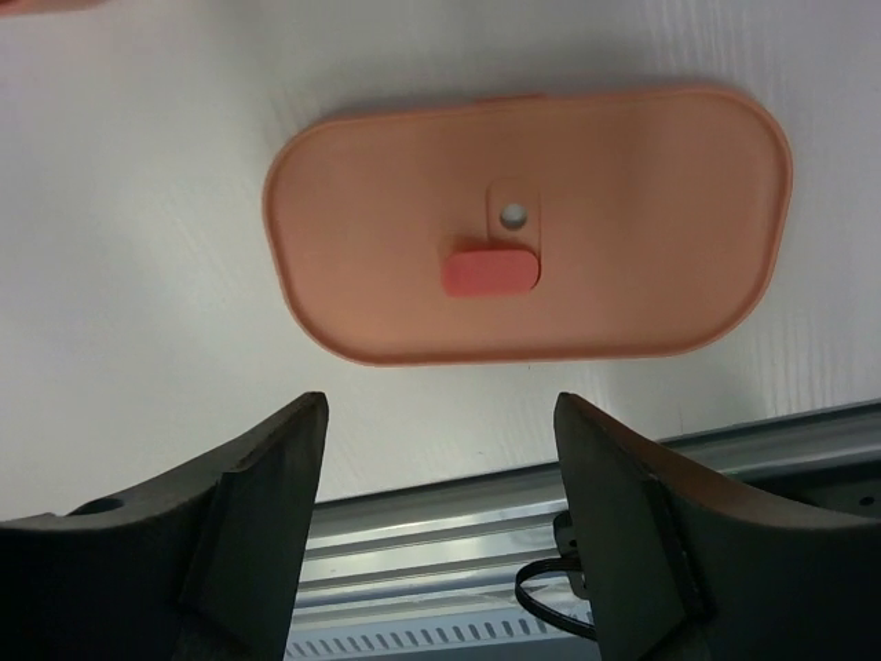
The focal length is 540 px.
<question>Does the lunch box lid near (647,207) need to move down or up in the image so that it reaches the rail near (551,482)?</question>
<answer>down</answer>
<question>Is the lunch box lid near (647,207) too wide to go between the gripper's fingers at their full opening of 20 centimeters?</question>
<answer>no</answer>
